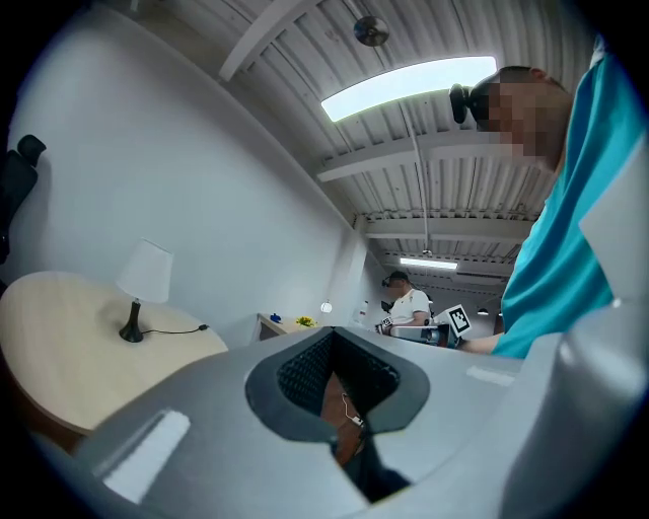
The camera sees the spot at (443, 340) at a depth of 0.247 m.
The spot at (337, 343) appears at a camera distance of 0.094 m.
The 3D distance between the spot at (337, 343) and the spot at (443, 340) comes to 0.301 m.
